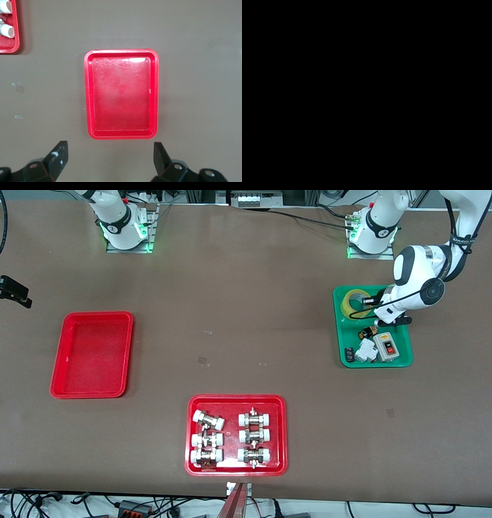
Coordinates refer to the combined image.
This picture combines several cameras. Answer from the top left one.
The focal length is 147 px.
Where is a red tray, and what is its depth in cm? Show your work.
Position in the image: (121, 95)
Edge pixels: (121, 49), (122, 139)
Size in pixels = sqrt((122 - 121)**2 + (139 - 49)**2) = 90 px
Real size ~ 33.2 cm
Depth = focal length * real size / size in pixels = 147 * 33.2 / 90 = 54.2 cm
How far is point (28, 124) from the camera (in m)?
0.585
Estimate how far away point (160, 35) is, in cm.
53.3
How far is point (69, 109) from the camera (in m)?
0.575
